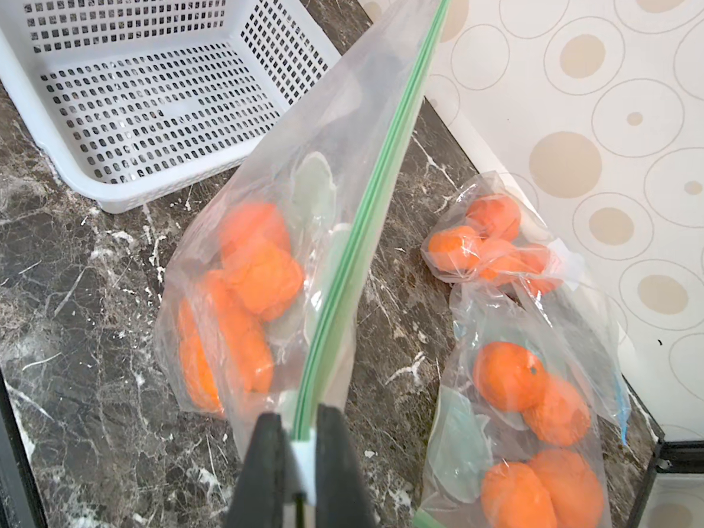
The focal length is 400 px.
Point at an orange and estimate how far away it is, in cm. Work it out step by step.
Position in the image: (519, 512)
Endpoints: (491, 525), (547, 490)
Apparent size = sqrt((547 - 491)^2 + (525 - 490)^2) = 66 px
Actual size: about 6.5 cm
Depth = focal length * actual size / apparent size = 400 * 6.5 / 66 = 39.4 cm
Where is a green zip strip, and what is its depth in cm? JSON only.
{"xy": [349, 273], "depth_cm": 9.6}
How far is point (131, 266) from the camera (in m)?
0.386
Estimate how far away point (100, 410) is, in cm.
32.4
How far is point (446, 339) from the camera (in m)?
0.507
